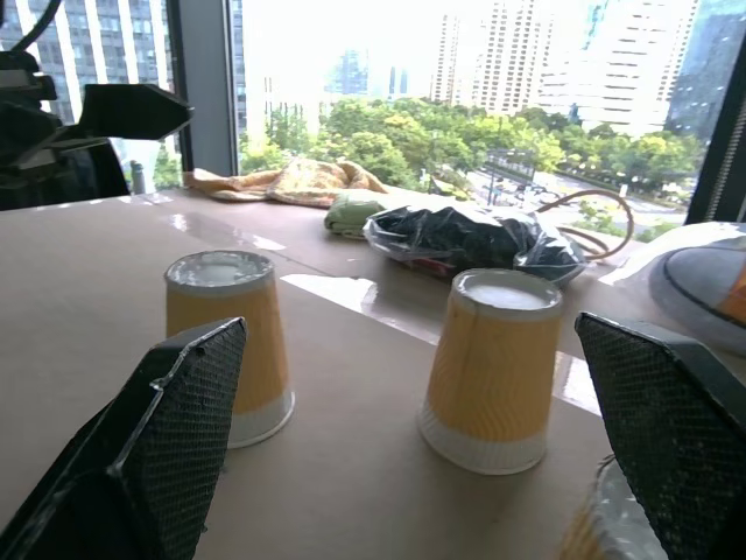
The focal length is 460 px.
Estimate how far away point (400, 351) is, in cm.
32.4
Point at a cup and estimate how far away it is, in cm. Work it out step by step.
Pixel: (485, 408)
Opposite edges: (434, 364), (551, 378)
Apparent size = sqrt((551 - 434)^2 + (378 - 364)^2) = 118 px
Real size ≈ 5.6 cm
Distance from the camera = focal length * real size / apparent size = 460 * 5.6 / 118 = 21.8 cm
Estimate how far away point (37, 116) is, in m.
0.21
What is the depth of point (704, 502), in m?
0.06
